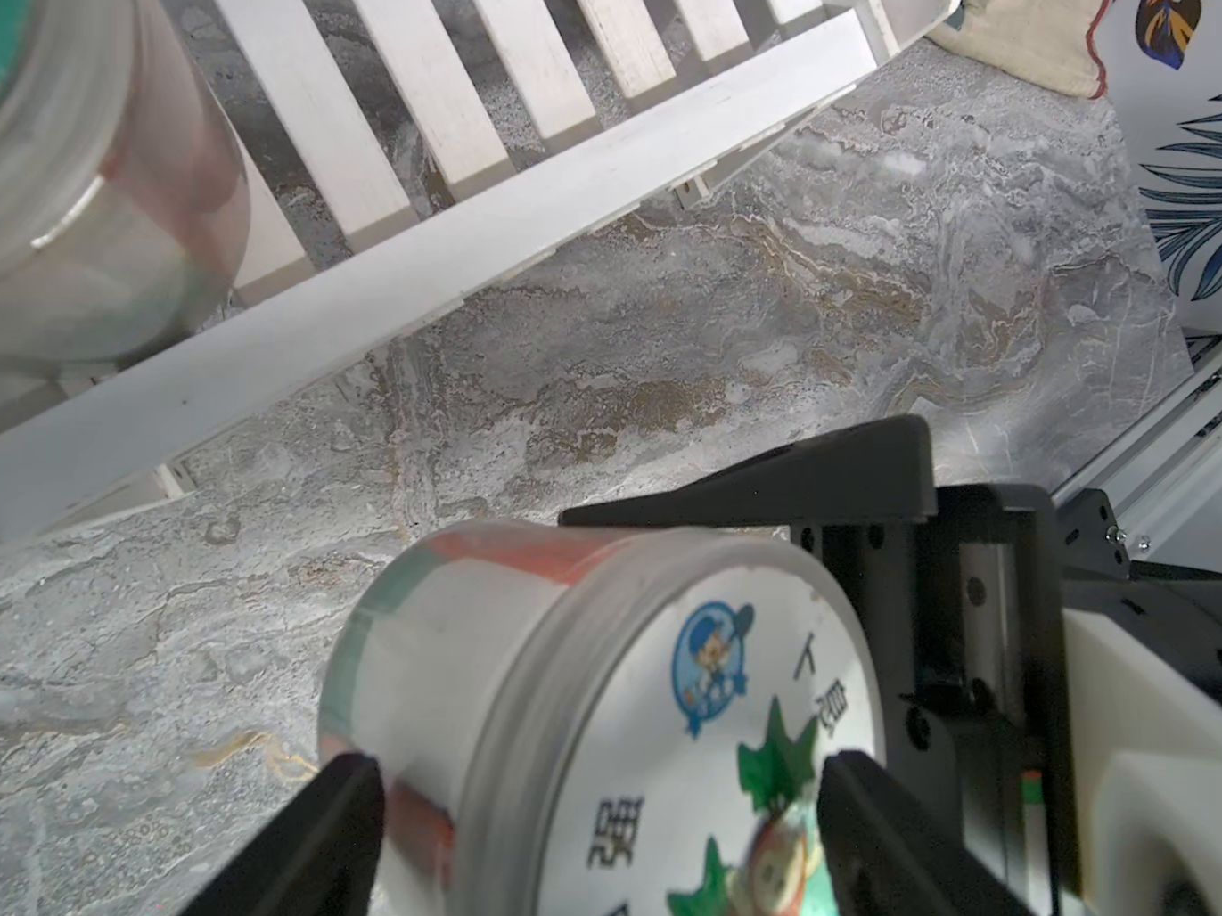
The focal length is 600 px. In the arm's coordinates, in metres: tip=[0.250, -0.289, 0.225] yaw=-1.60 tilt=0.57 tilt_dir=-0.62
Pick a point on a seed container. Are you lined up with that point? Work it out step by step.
Seed container: at (651, 746)
Where the gripper would land: (605, 790)
Offset right in the picture: about 0.003 m
Offset up in the picture: about 0.011 m
Picture right, in the arm's axes = (cos(yaw), sin(yaw)) = (cos(-1.60), sin(-1.60)) = (-0.029, -1.000)
Picture up, in the arm's axes = (-sin(yaw), cos(yaw)) = (1.000, -0.029)
Move = offset right * picture right + offset up * picture up = 0.003 * (-0.029, -1.000) + 0.011 * (1.000, -0.029) = (0.011, -0.003) m
Goal = tip + move = (0.250, -0.289) + (0.011, -0.003) = (0.261, -0.292) m
Distance to move = sqrt(0.011^2 + (-0.003)^2) = 0.011 m
Lined up (within 0.02 m)? 0.011 < 0.02, so yes
